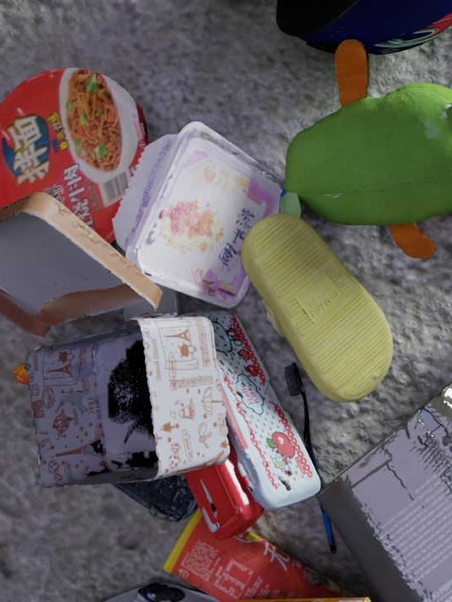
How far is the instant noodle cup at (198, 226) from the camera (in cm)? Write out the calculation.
Opposite edges: (221, 136), (161, 286)
Actual span across the view ≈ 14.6 cm
Span in the image = sqrt((221 - 161)^2 + (286 - 136)^2) = 162 px
Focal length ≈ 770 px
Depth = focal length * actual span / span in the image = 770 * 14.6 / 162 = 69.4 cm
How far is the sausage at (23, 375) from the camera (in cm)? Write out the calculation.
Opposite edges: (19, 364), (125, 383)
Actual span across the view ≈ 10.7 cm
Span in the image = sqrt((125 - 19)^2 + (383 - 364)^2) = 108 px
Depth = focal length * actual span / span in the image = 770 * 10.7 / 108 = 76.3 cm
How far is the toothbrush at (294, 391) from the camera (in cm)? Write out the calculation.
Opposite edges: (287, 366), (335, 550)
Actual span across the view ≈ 18.5 cm
Span in the image = sqrt((335 - 287)^2 + (550 - 366)^2) = 190 px
Depth = focal length * actual span / span in the image = 770 * 18.5 / 190 = 75.0 cm
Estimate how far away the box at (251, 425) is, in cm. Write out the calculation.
Opposite edges: (190, 314), (279, 508)
Actual span across the view ≈ 19.9 cm
Span in the image = sqrt((279 - 190)^2 + (508 - 314)^2) = 213 px
Depth = focal length * actual span / span in the image = 770 * 19.9 / 213 = 71.9 cm
